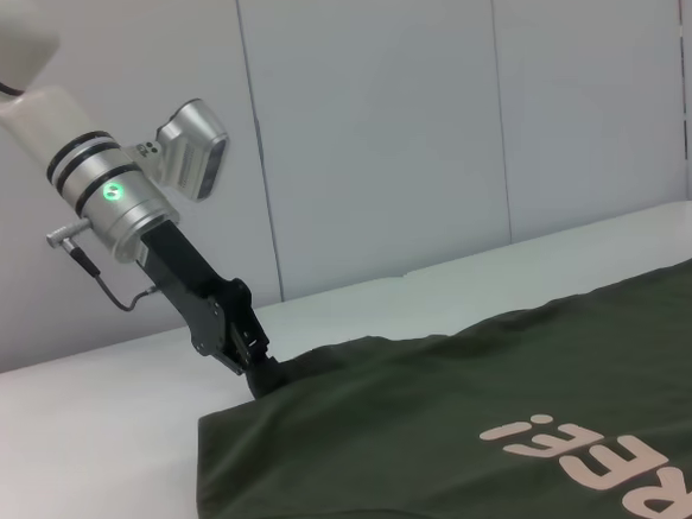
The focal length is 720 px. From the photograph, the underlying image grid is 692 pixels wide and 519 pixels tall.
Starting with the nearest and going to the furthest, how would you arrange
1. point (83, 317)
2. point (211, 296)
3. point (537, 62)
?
point (211, 296) < point (83, 317) < point (537, 62)

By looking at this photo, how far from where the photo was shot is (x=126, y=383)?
0.673 meters

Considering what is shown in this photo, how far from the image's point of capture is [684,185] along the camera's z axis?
4.200 feet

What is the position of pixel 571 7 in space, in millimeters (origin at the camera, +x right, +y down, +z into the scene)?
(350, -391, 1120)

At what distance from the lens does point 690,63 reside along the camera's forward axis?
4.032ft

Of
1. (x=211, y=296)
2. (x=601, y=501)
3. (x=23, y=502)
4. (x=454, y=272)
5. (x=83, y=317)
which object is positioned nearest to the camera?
(x=601, y=501)

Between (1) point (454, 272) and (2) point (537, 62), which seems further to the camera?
(2) point (537, 62)

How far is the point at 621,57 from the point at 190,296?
932 mm

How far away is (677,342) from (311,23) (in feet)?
1.962

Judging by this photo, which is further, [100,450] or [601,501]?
[100,450]

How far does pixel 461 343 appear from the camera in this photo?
1.993 feet

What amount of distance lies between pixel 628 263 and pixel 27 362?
0.703 meters

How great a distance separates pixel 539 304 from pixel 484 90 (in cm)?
43.9

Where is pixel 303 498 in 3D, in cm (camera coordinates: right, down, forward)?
(-2.3, 13.0, 39.5)

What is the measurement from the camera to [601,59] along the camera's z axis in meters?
1.160

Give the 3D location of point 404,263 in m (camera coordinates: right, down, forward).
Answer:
(0.083, 0.005, 1.022)

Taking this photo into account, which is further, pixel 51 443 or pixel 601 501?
pixel 51 443

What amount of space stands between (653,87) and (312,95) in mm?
636

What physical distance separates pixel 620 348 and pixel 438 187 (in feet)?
1.673

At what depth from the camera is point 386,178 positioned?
997 mm

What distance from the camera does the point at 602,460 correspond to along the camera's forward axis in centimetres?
39.1

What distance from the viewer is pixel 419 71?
100.5cm

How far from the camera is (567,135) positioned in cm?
114.3
